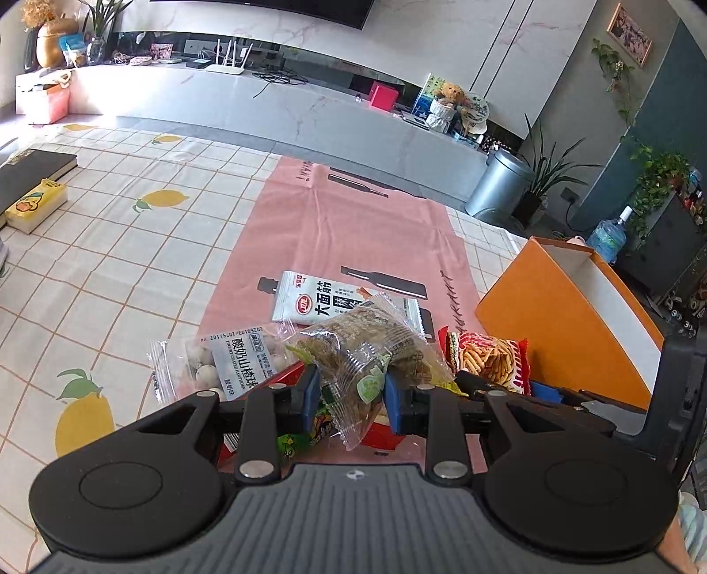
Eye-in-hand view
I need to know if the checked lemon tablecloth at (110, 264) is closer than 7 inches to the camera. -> No.
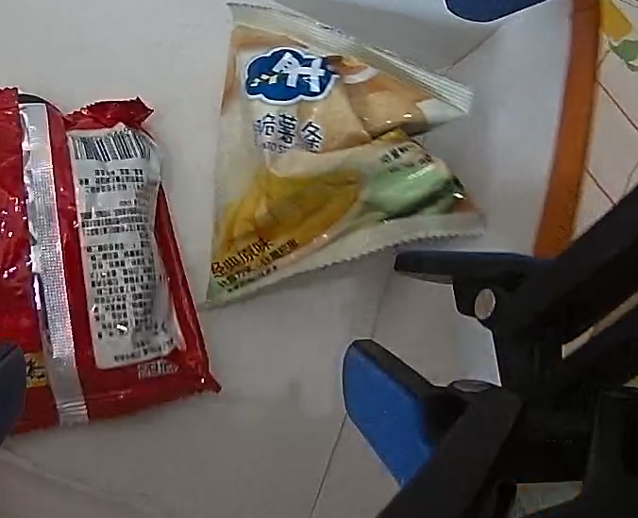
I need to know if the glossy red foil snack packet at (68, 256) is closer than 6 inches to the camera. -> No.
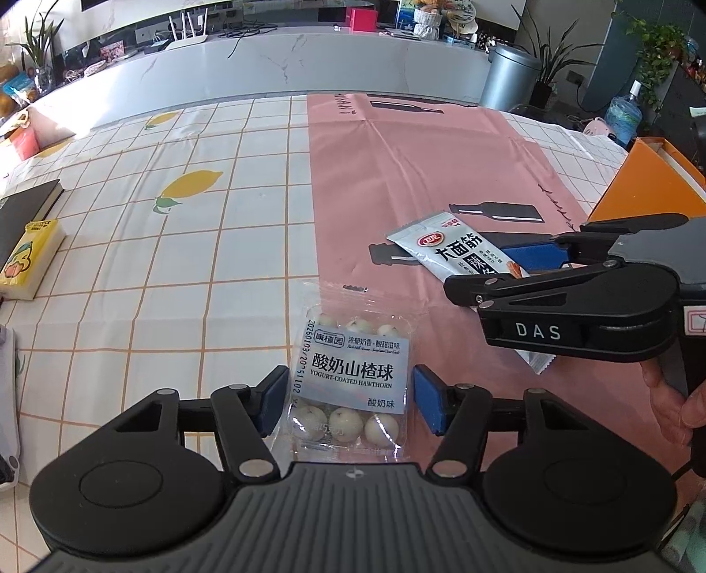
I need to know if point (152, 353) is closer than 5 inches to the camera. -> No.
